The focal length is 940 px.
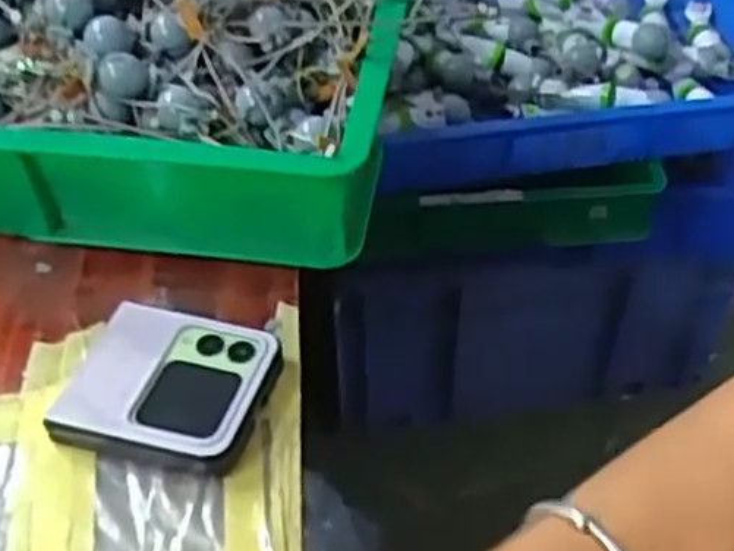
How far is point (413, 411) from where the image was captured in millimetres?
1237

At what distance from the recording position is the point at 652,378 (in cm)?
129.1

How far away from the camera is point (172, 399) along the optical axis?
0.458 metres

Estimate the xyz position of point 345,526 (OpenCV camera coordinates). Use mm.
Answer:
(-17, 221, 845)

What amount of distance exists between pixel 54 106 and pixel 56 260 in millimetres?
86

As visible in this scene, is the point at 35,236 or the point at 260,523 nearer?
the point at 260,523

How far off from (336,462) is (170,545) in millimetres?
796

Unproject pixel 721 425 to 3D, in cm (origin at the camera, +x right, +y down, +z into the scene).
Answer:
(13.6, 5.8, 34.9)

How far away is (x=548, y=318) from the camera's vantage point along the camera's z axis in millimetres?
1159

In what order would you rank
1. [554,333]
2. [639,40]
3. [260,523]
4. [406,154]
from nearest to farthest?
[260,523] < [406,154] < [639,40] < [554,333]

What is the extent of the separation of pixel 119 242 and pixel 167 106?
0.262 feet

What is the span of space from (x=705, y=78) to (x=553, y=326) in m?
0.356

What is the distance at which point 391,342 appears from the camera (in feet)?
3.779

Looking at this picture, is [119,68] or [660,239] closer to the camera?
[119,68]

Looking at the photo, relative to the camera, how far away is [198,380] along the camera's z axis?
0.467 metres

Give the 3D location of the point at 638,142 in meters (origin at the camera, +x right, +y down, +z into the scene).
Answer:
(0.270, -0.132, 0.905)

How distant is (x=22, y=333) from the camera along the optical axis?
51.5 cm

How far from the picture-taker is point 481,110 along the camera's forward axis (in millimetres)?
983

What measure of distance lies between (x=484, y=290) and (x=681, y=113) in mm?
332

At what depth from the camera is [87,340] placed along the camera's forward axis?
0.507 m

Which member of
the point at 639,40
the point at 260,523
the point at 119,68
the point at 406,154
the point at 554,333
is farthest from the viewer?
the point at 554,333

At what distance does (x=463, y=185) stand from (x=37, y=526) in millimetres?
557
